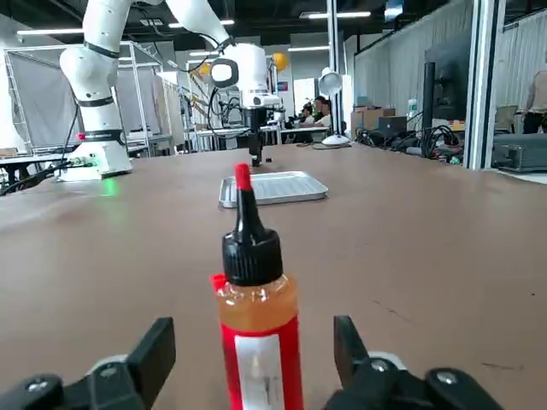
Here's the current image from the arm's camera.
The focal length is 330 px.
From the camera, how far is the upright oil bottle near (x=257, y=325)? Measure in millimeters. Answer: 119
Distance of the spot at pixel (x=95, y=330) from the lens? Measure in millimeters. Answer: 248
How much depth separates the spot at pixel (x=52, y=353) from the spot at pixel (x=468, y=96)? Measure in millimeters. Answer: 459
